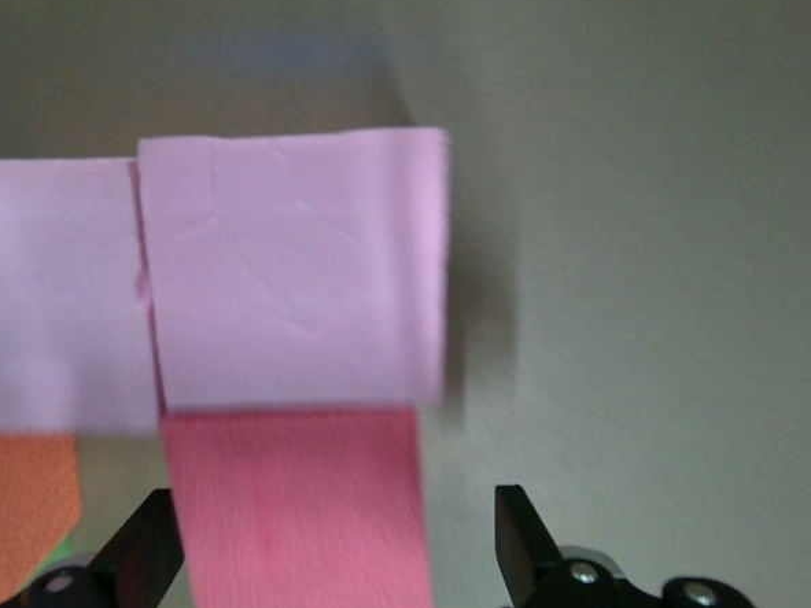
Query: How far do I need to slide sideways to line up with the orange block at (x=7, y=503)?
Result: 3.9 inches left.
Query: Measure the sideways offset of the pink block at (x=299, y=507) from the jaws.
Result: 0.3 inches left.
